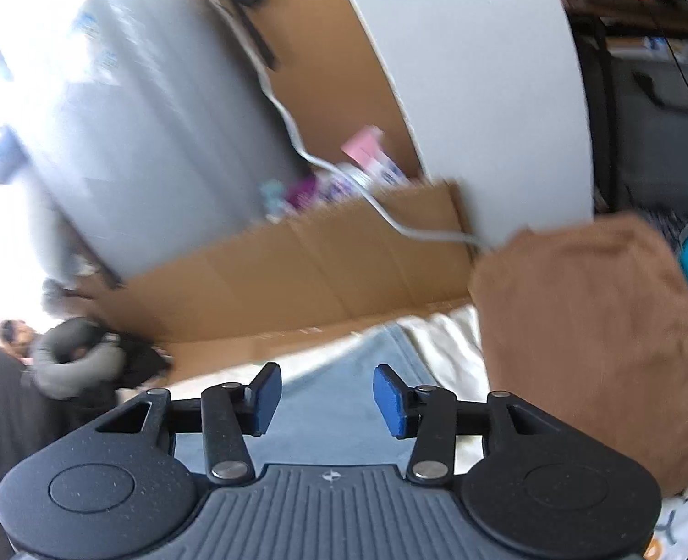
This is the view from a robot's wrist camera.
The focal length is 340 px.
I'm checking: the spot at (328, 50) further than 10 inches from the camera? yes
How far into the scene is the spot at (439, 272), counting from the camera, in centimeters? Around 48.7 centimeters.
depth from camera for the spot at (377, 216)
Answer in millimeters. Estimated at 446 millimeters.
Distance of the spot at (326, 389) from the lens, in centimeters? 48.7 centimeters, roughly.
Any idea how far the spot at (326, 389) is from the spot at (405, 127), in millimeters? The distance is about 544 millimeters.
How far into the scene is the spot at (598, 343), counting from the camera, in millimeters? It's roughly 259 millimeters from the lens.
